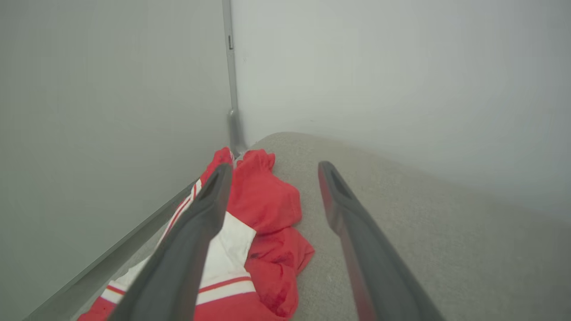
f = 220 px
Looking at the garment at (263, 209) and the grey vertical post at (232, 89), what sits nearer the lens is the garment.
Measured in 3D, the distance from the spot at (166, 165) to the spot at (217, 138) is 20 cm.
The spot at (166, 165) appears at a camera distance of 58 cm.
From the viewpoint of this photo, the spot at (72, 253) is 43 cm away.
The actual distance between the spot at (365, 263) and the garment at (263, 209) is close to 21 cm.
